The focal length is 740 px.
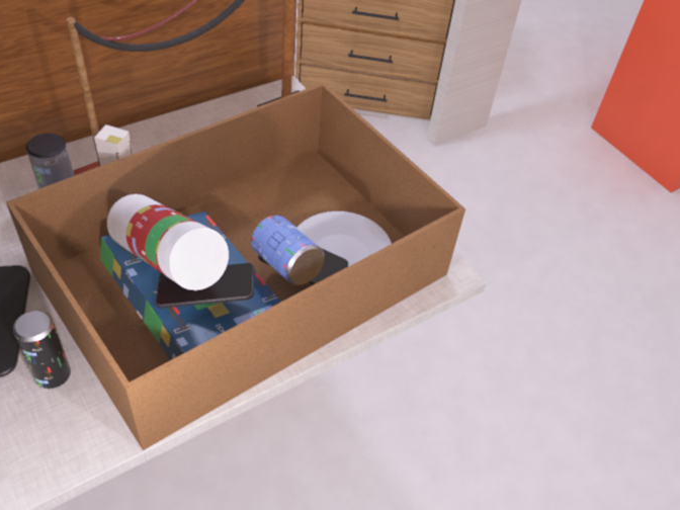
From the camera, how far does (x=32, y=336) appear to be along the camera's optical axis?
1036 mm

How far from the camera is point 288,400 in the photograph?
6.311 feet

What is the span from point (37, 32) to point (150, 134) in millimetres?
291

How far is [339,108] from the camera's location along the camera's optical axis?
4.561 ft

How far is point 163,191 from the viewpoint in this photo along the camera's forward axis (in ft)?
4.366

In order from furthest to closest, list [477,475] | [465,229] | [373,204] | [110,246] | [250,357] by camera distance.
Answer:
[465,229] > [477,475] > [373,204] > [110,246] > [250,357]

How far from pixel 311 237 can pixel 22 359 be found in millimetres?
519

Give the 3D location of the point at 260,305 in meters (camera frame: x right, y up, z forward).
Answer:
(-0.127, -0.080, 1.193)

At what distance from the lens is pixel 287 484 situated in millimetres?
1774

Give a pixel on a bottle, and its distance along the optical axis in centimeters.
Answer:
(168,241), 101.6 centimeters

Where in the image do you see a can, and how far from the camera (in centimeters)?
(49,159), 129.8 centimeters

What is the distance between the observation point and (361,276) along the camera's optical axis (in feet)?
3.755

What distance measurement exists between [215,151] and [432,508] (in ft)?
3.275

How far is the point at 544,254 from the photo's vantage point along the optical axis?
2.331 m

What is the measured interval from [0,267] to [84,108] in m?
0.384

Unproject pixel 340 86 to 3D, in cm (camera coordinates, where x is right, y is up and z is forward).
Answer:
(0.2, 60.6, 266.5)

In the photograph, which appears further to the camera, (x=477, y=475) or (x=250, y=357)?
(x=477, y=475)

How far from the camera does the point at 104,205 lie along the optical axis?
1.268m
